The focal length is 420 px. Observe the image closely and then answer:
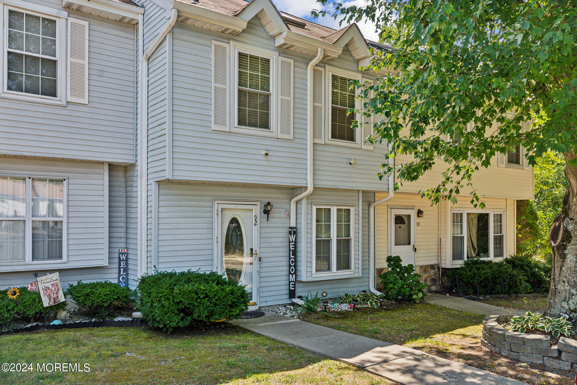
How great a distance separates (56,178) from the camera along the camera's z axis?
300 inches

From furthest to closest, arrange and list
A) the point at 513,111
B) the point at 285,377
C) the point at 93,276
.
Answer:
the point at 513,111 → the point at 93,276 → the point at 285,377

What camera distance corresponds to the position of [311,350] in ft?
19.7

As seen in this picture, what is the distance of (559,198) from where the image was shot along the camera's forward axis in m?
17.8

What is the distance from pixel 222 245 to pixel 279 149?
2.23 m

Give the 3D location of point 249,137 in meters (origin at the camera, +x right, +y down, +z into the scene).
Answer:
(-0.76, -1.07, 8.17)

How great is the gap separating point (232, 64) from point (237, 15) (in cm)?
88

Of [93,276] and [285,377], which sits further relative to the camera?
[93,276]

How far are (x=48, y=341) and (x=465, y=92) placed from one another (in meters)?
6.99

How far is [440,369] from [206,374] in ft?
9.48

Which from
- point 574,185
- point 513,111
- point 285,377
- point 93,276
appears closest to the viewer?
point 285,377

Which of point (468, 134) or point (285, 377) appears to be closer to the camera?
point (285, 377)

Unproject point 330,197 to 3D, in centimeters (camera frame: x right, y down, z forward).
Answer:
(97, 12, 973)

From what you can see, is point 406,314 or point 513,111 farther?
point 513,111

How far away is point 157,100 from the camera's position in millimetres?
7656

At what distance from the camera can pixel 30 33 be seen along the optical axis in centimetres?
735

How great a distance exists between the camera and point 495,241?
13750 millimetres

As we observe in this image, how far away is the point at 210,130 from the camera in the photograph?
7746mm

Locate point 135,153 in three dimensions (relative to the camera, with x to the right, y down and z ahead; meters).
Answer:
(-2.97, -0.76, 8.23)

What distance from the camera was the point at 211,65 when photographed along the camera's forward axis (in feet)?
25.7

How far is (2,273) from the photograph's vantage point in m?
7.13

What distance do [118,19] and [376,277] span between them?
834 centimetres

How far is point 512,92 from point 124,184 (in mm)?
7019
